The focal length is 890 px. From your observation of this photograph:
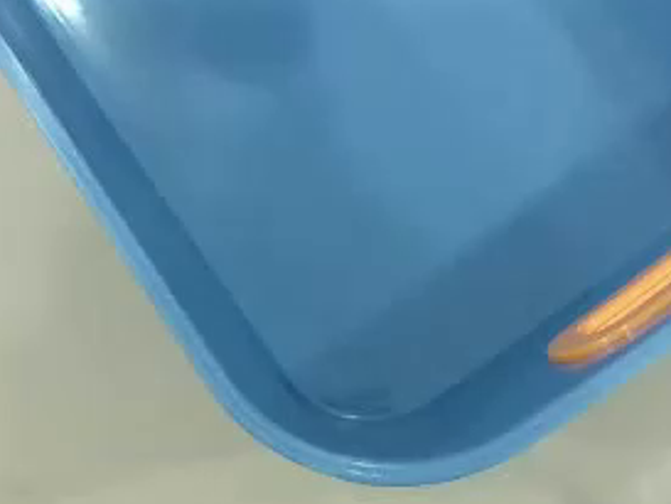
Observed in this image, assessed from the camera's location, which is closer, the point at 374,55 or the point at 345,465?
the point at 345,465

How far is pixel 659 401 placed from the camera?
244 mm

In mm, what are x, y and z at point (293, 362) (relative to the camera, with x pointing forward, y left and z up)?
(239, 11, -30)

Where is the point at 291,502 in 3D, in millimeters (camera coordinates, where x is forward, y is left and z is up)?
(237, 11, -68)

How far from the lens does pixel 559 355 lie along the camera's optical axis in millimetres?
176

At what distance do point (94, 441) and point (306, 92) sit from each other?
0.12 metres

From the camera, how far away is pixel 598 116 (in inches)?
9.98

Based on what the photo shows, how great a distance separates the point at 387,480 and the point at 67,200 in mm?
148

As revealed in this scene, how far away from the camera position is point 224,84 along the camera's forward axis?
0.834 ft

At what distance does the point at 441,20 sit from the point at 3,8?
127mm

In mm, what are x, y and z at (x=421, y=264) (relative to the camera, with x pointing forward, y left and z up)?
(245, -24, -3)

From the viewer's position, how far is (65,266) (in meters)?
0.25

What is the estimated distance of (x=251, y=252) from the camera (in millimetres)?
245

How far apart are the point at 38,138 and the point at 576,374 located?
0.17m

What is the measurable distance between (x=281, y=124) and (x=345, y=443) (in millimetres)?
114

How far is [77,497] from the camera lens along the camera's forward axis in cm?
23.6

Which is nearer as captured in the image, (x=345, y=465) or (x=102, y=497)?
(x=345, y=465)

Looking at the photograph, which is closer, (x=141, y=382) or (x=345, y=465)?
(x=345, y=465)

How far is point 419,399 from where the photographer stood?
9.36 inches

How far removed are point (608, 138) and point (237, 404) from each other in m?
0.15

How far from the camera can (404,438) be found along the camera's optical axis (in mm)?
175
